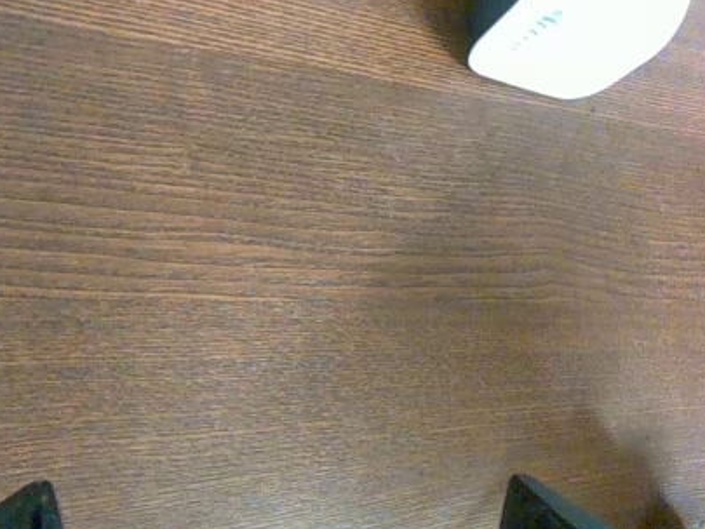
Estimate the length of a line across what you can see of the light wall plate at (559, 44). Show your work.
Actual span ≈ 9.1 cm
Opposite edges: (472, 46), (662, 46)
Span in the image = 662 - 472 = 190 px
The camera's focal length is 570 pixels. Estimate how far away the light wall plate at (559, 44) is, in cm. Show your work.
Distance = focal length · actual span / span in the image = 570 · 9.1 / 190 = 27.3 cm
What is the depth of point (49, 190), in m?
0.209
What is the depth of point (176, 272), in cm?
22.5
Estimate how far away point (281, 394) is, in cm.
23.7
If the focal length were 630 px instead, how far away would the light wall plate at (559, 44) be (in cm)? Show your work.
Distance = focal length · actual span / span in the image = 630 · 9.1 / 190 = 30.2 cm
